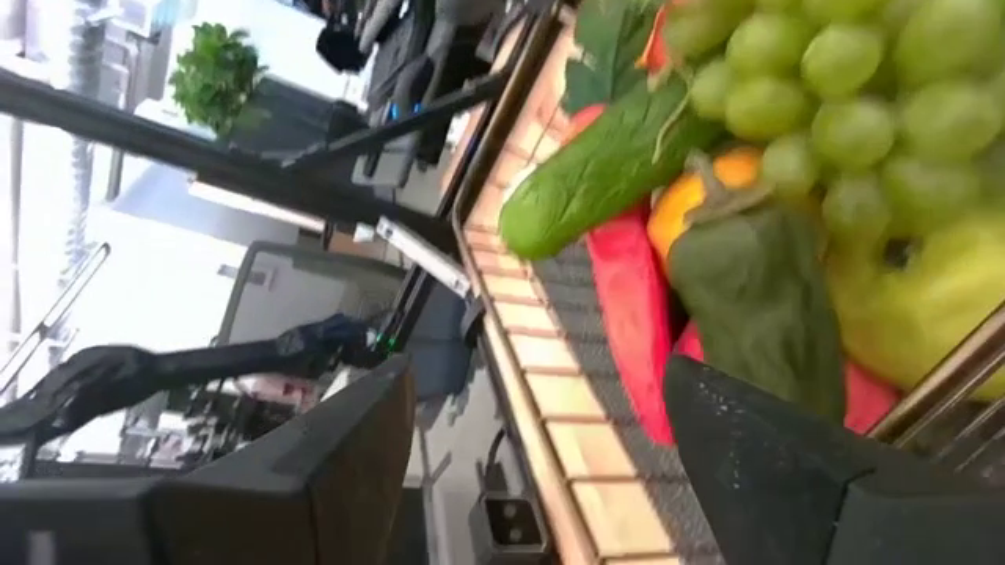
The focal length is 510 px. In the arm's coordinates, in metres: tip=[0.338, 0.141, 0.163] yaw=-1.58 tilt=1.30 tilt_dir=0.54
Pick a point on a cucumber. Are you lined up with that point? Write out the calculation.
Cucumber: pixel (594, 179)
Going straight down, the gripper lands at: (970, 475)
Gap right in the picture ~ -0.016 m
Gap up in the picture ~ 0.093 m
Picture right, in the arm's axes = (cos(yaw), sin(yaw)) = (cos(-1.58), sin(-1.58)) = (-0.009, -1.000)
Picture up, in the arm's axes = (-sin(yaw), cos(yaw)) = (1.000, -0.009)
Move = gap right * picture right + gap up * picture up = -0.016 * (-0.009, -1.000) + 0.093 * (1.000, -0.009) = (0.093, 0.015) m
New position = tip + move = (0.338, 0.141) + (0.093, 0.015) = (0.431, 0.156) m
Length of the move = sqrt(0.093**2 + 0.015**2) = 0.094 m
Lined up (within 0.02 m)? 0.094 >= 0.02, so no
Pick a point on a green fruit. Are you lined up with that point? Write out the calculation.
Green fruit: pixel (913, 305)
Going straight down, the gripper lands at: (970, 475)
Gap right in the picture ~ 0.032 m, ignoring height (the point only appears left of the landing spot because of the viewpoint)
Gap up in the picture ~ 0.034 m
Picture right, in the arm's axes = (cos(yaw), sin(yaw)) = (cos(-1.58), sin(-1.58)) = (-0.009, -1.000)
Picture up, in the arm's axes = (-sin(yaw), cos(yaw)) = (1.000, -0.009)
Move = gap right * picture right + gap up * picture up = 0.032 * (-0.009, -1.000) + 0.034 * (1.000, -0.009) = (0.034, -0.032) m
New position = tip + move = (0.338, 0.141) + (0.034, -0.032) = (0.372, 0.109) m
Length of the move = sqrt(0.034**2 + (-0.032)**2) = 0.047 m
Lined up (within 0.02 m)? 0.047 >= 0.02, so no
